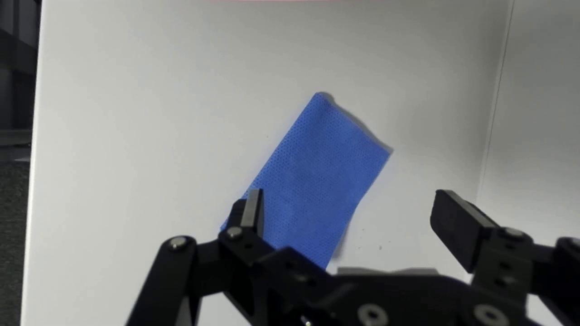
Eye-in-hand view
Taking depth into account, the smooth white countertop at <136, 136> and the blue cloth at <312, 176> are 0.189 m apart.
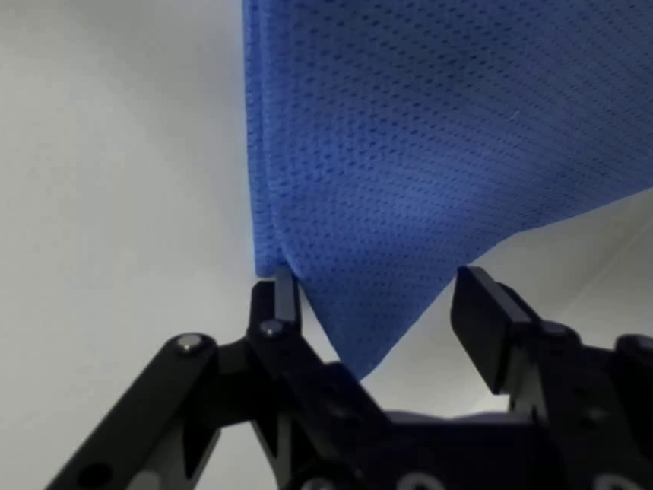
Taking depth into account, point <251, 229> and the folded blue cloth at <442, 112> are 0.066 m apart.
